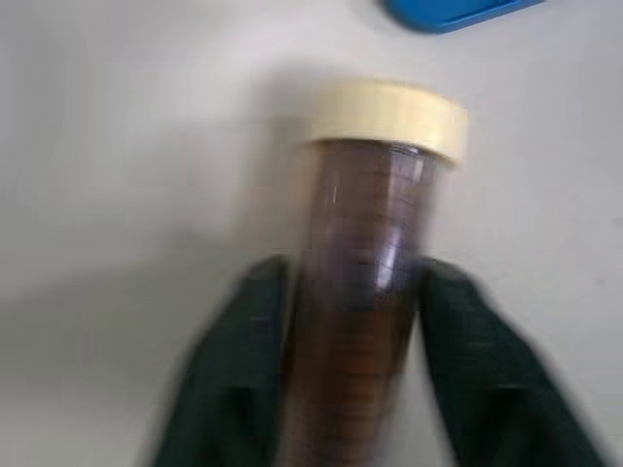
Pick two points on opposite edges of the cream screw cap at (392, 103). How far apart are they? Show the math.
Actual size ~ 1.1 cm
Endpoints: (386, 140), (396, 83)
Size in pixels = sqrt((396 - 386)**2 + (140 - 83)**2) = 58 px
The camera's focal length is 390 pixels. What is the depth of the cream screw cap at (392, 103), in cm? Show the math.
Depth = focal length * actual size / size in pixels = 390 * 1.1 / 58 = 7.4 cm
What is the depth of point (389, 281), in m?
0.081
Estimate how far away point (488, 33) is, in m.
0.108
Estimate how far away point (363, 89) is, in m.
0.077
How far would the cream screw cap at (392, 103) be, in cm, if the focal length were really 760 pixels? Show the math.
Depth = focal length * actual size / size in pixels = 760 * 1.1 / 58 = 14.4 cm
